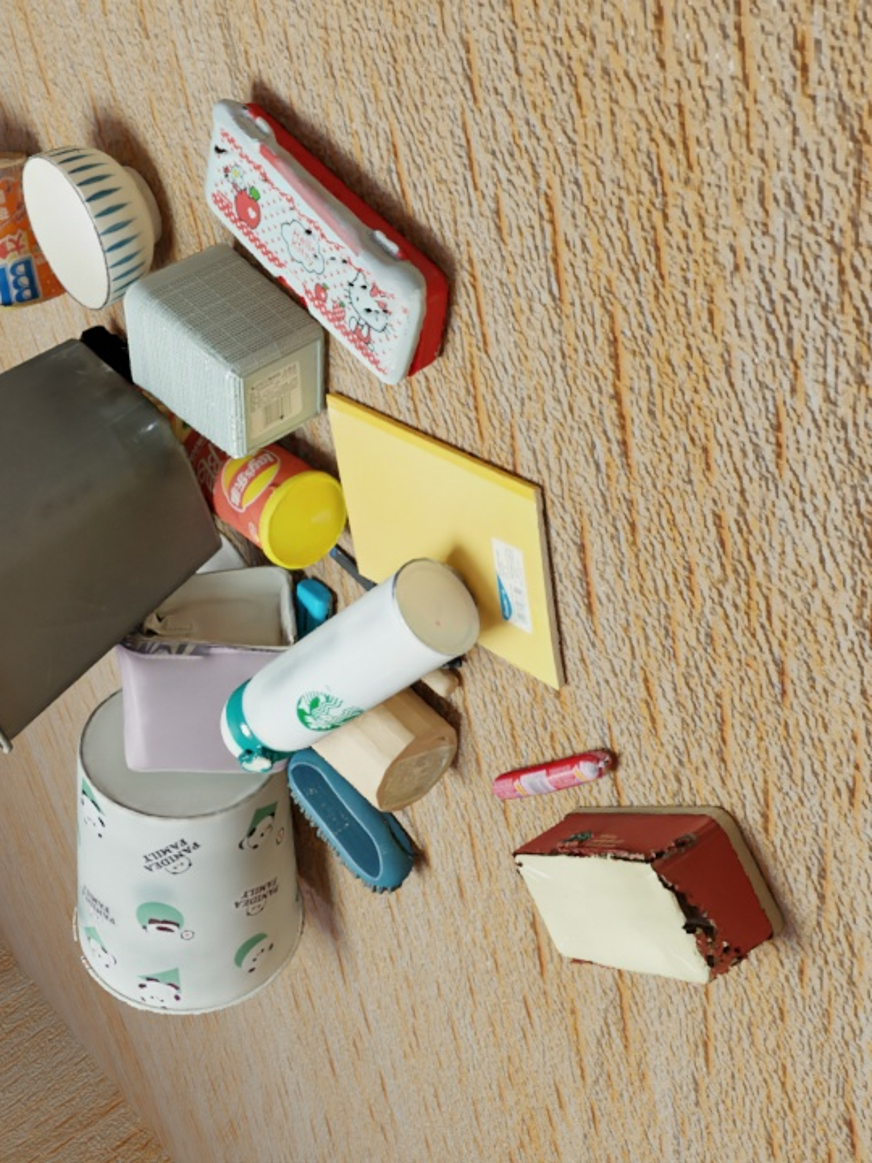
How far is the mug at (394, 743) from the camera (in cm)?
107.2
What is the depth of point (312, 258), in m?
0.844
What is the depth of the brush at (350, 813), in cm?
123.1
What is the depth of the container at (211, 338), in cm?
98.3
